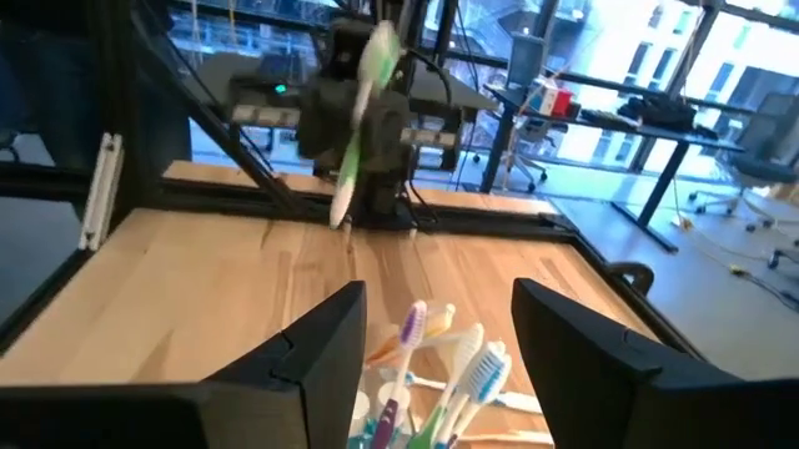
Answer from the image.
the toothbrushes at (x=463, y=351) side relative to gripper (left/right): Right
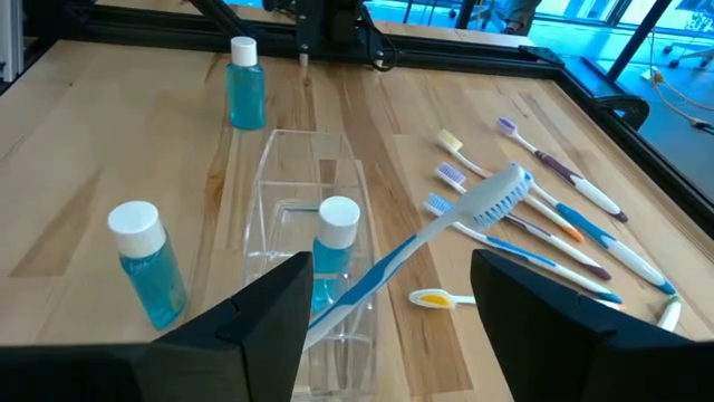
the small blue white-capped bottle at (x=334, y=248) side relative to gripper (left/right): Left
